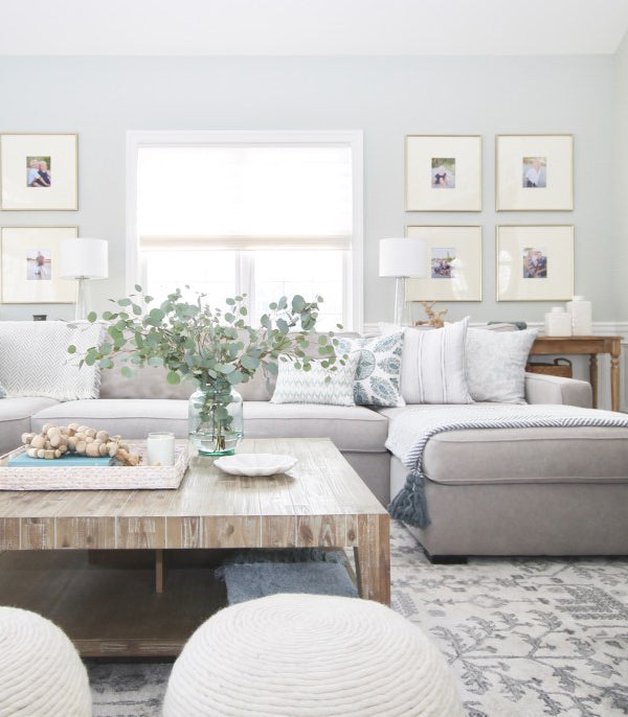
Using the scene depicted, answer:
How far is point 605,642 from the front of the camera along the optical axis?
62.5 inches

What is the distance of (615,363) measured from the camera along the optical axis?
4.20 metres

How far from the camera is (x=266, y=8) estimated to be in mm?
4262

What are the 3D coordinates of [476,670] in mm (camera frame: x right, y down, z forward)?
(363, 697, 1448)

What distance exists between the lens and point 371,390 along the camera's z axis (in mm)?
3051

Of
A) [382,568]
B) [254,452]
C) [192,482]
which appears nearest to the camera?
[382,568]

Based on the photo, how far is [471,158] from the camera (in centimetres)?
460

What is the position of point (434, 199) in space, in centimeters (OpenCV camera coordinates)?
(86, -113, 461)

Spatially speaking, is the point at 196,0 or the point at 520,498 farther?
the point at 196,0

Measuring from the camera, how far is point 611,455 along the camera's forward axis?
7.06 ft

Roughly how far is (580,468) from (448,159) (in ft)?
9.90

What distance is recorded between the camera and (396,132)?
459 cm

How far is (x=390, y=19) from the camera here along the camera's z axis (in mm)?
4340

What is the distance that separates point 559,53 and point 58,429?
4.46m

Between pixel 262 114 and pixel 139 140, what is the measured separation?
870 mm

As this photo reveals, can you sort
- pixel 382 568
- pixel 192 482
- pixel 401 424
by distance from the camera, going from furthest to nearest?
pixel 401 424 → pixel 192 482 → pixel 382 568

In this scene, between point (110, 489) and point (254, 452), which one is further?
point (254, 452)

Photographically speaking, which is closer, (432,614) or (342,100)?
(432,614)

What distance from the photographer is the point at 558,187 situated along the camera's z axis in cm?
463

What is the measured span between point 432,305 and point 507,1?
205cm

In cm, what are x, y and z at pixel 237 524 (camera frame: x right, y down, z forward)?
(-15, 33, 129)

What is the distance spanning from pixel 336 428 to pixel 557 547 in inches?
37.7

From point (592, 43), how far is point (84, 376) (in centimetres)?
406
